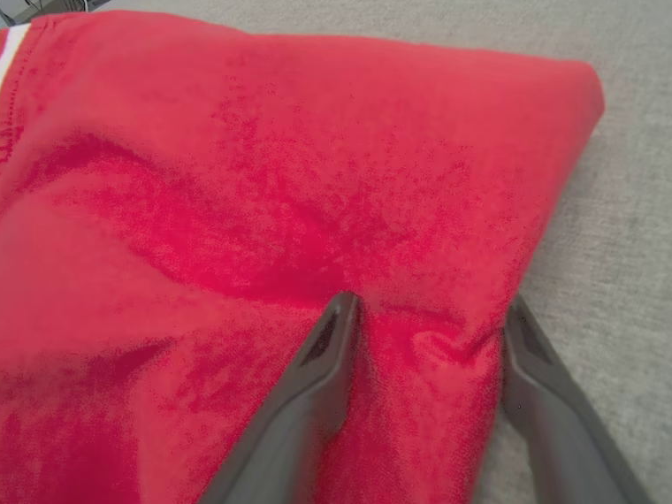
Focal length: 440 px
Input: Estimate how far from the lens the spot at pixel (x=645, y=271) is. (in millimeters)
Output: 87 millimeters.
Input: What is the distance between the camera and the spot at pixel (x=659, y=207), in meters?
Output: 0.094 meters.
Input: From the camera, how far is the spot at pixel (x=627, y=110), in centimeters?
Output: 11.1 centimeters.
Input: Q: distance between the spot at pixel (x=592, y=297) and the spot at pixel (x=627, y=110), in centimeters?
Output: 6.2 centimeters.
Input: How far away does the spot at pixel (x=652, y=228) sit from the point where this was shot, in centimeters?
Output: 9.2 centimeters.
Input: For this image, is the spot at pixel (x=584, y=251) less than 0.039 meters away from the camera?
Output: Nope.
